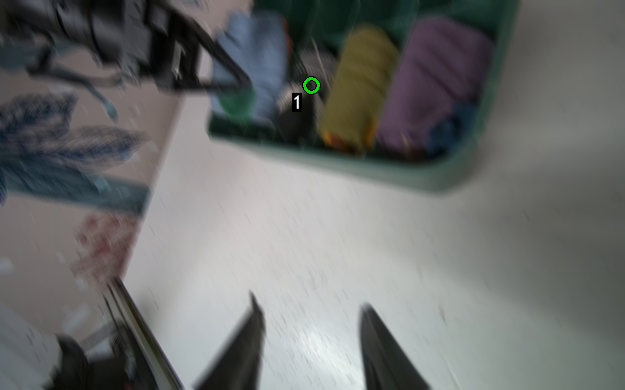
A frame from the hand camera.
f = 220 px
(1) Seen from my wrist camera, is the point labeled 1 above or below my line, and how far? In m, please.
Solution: up 0.079
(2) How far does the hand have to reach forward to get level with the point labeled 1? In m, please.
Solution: 0.165
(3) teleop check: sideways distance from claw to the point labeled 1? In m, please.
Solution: right 0.004
